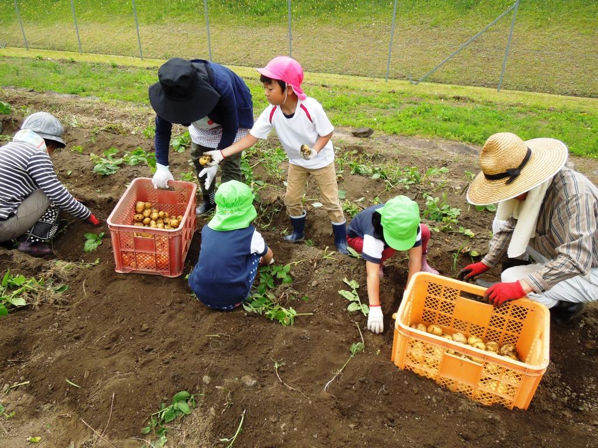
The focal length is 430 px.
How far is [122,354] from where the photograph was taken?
2.75 meters

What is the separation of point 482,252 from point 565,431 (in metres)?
1.76

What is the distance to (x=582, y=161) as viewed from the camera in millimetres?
5805

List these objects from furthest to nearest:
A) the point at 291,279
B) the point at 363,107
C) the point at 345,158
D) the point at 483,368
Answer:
the point at 363,107, the point at 345,158, the point at 291,279, the point at 483,368

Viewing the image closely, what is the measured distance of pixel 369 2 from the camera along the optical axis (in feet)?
45.8

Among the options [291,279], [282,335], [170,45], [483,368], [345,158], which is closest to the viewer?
[483,368]

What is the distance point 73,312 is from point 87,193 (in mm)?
1972

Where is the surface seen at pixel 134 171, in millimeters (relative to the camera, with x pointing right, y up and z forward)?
(-1980, 630, 5164)

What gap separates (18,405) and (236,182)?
184cm

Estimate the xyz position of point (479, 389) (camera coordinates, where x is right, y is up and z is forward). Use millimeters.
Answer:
(999, -918, 2377)

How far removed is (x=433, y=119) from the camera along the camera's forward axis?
23.6ft

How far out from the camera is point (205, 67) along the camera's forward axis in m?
3.38

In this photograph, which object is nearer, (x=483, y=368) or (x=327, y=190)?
(x=483, y=368)

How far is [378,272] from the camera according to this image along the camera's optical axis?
293cm

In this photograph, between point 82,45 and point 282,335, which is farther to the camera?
point 82,45

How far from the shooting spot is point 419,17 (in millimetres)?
12961

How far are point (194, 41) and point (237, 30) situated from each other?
1.51 meters

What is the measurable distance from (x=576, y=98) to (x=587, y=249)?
9.21 m

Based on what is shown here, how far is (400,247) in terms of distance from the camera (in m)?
2.80

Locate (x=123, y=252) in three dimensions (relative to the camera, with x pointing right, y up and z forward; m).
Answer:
(-1.37, -0.22, 3.35)

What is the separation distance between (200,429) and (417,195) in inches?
134

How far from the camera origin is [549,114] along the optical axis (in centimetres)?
775

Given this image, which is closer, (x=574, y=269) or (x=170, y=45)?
(x=574, y=269)
